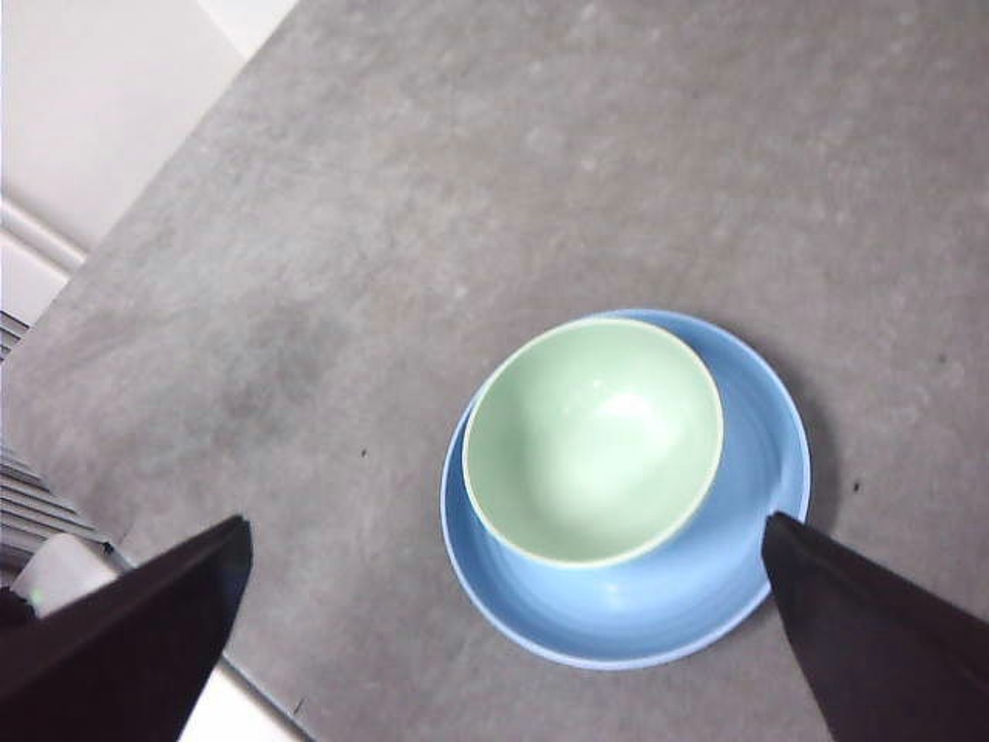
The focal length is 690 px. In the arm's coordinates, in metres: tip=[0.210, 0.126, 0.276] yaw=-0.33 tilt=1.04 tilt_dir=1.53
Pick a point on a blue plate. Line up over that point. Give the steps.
Blue plate: pixel (643, 611)
Going straight down, the gripper lands at: (752, 730)
Gap right in the picture ≈ -0.041 m
Gap up in the picture ≈ 0.052 m
Picture right, in the arm's axes = (cos(yaw), sin(yaw)) = (cos(-0.33), sin(-0.33)) = (0.946, -0.324)
Picture up, in the arm's axes = (-sin(yaw), cos(yaw)) = (0.324, 0.946)
Move = gap right × picture right + gap up × picture up = -0.041 × (0.946, -0.324) + 0.052 × (0.324, 0.946) = (-0.022, 0.062) m
Target = tip + move = (0.210, 0.126) + (-0.022, 0.062) = (0.188, 0.188) m
Distance to move = √((-0.022)² + 0.062²) = 0.066 m
Already lined up (within 0.02 m)? 0.066 ≥ 0.02, so no
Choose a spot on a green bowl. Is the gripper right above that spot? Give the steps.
Green bowl: pixel (595, 428)
Going straight down, the gripper lands at: (752, 730)
Gap right in the picture ≈ -0.057 m
Gap up in the picture ≈ 0.156 m
Picture right, in the arm's axes = (cos(yaw), sin(yaw)) = (cos(-0.33), sin(-0.33)) = (0.946, -0.324)
Picture up, in the arm's axes = (-sin(yaw), cos(yaw)) = (0.324, 0.946)
Move = gap right × picture right + gap up × picture up = -0.057 × (0.946, -0.324) + 0.156 × (0.324, 0.946) = (-0.003, 0.166) m
Target = tip + move = (0.210, 0.126) + (-0.003, 0.166) = (0.207, 0.292) m
Distance to move = √((-0.003)² + 0.166²) = 0.166 m
Lined up (within 0.02 m)? 0.166 ≥ 0.02, so no
